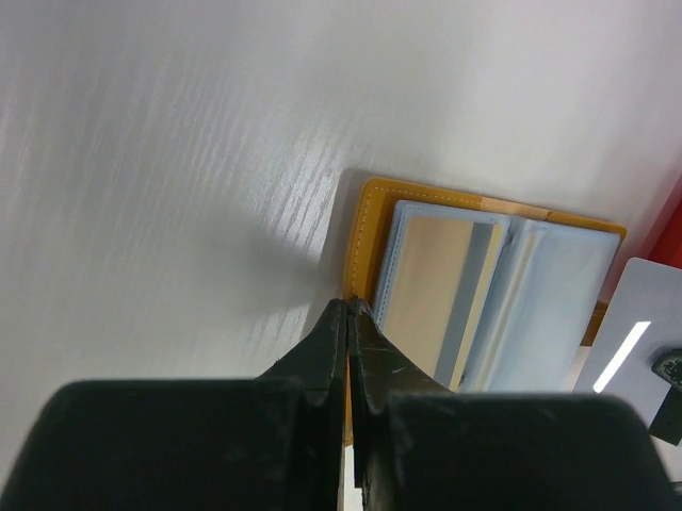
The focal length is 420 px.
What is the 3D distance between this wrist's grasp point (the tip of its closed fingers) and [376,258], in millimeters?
22

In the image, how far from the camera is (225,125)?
122mm

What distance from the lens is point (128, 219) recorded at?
0.119 m

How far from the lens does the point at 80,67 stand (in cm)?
10.3

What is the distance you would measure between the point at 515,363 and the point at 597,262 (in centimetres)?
6.4

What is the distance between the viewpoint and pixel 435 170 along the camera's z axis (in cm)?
16.0

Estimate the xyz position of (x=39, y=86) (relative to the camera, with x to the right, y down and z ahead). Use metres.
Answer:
(-0.075, -0.042, 0.101)

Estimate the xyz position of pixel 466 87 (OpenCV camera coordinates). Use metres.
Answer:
(0.044, -0.062, 0.153)

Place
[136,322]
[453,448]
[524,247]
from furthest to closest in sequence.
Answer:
[524,247] > [136,322] > [453,448]

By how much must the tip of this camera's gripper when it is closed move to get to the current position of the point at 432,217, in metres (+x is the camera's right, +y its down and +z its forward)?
(0.031, -0.034, 0.006)

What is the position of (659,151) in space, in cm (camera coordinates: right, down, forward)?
(16.4, -5.5, 21.6)

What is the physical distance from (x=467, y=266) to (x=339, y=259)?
0.055 meters

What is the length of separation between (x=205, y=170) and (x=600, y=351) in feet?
0.667

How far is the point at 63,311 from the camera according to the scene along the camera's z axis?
12.0cm

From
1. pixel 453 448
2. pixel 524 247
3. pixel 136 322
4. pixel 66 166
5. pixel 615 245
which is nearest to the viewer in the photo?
pixel 453 448

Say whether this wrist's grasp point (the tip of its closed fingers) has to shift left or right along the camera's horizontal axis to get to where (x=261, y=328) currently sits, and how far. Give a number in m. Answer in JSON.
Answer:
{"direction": "left", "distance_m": 0.032}

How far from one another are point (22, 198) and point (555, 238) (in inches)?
7.70

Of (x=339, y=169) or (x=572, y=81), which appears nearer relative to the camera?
(x=339, y=169)

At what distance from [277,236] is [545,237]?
0.119 m

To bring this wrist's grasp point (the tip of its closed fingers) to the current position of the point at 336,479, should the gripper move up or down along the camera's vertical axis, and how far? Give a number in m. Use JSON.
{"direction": "down", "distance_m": 0.017}

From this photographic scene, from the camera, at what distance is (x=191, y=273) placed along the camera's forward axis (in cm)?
13.3

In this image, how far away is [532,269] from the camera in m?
0.186

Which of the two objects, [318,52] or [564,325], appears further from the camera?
[564,325]

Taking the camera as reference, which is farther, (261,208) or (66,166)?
(261,208)

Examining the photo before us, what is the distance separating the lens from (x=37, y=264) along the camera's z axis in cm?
11.3

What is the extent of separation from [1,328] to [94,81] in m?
0.073

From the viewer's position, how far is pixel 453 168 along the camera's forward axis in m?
0.163
